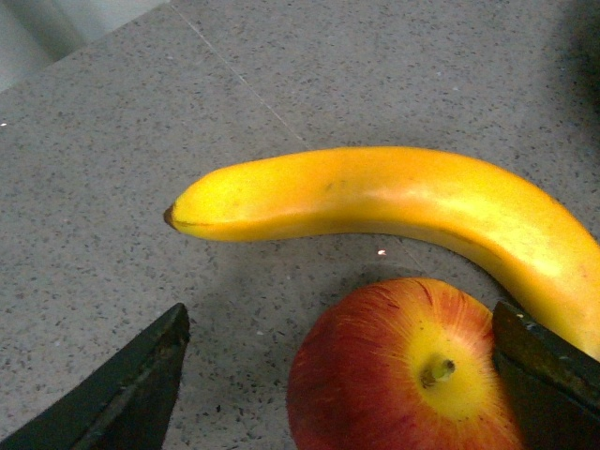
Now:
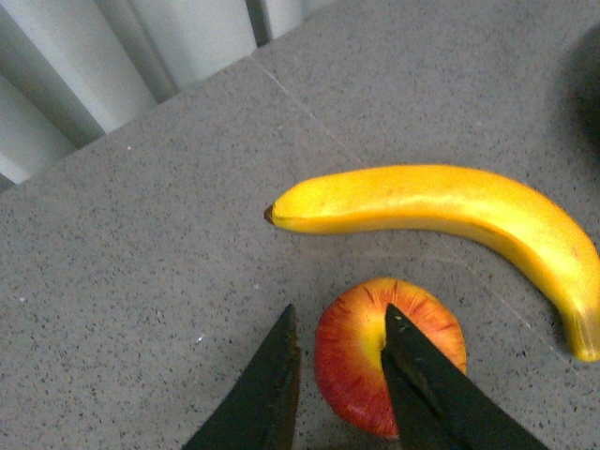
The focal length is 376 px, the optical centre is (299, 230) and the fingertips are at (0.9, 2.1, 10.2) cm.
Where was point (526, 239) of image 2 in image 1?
[516, 252]
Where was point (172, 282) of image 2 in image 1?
[45, 310]
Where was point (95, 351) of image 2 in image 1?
out of view
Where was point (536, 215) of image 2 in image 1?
[530, 219]
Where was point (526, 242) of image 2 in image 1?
[516, 256]
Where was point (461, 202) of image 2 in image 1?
[428, 201]
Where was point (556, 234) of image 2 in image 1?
[557, 247]
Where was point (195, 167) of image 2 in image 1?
[88, 150]
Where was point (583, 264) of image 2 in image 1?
[594, 288]
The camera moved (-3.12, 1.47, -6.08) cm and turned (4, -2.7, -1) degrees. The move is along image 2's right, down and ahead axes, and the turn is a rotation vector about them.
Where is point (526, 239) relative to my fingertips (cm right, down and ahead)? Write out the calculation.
Match in image 1: (516, 252)
Lens distortion: small
With the camera's turn undone = (516, 252) rotated by (-4, 2.7, 1) degrees = (541, 284)
Shift in y = 284 - 239 = 45 px
Pixels from centre = 284 - 230 = 54 px
Depth = (focal length * move down - pixels from centre * move ahead) / shift = (376 * 1.47 - 54 * (-6.08)) / 45 = (552.72 - (-328.32)) / 45 = 881.04 / 45 = 19.6 cm
Right of the camera: about 12.0 cm
Down from the camera: about 0.5 cm
Offset = (right, down, depth) - fingertips = (12.0, 0.5, 19.6) - (0.9, 2.1, 10.2) = (11.1, -1.6, 9.4) cm
If I closed now, would that point be between the fingertips? no
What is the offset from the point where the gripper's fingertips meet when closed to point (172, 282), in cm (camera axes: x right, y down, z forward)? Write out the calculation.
Match in image 1: (45, 310)
Lens distortion: small
With the camera's turn undone = (45, 310) rotated by (-4, 2.7, 1) degrees = (65, 331)
Shift in x = 65 - 172 = -107 px
Pixels from centre = 65 - 299 = -234 px
Depth = (focal length * move right - pixels from centre * move ahead) / shift = (376 * (-3.12) - (-234) * (-6.08)) / (-107) = (-1173.12 - 1422.72) / (-107) = -2595.84 / (-107) = 24.3 cm
Right of the camera = (x - centre x) * depth / focal length = (172 - 299) * 24.3 / 376 = -8.2 cm
Down from the camera = (y - centre y) * depth / focal length = (282 - 230) * 24.3 / 376 = 3.4 cm
Offset = (right, down, depth) - fingertips = (-8.2, 3.4, 24.3) - (0.9, 2.1, 10.2) = (-9.1, 1.3, 14.1) cm
If I closed now, would that point be between the fingertips? no
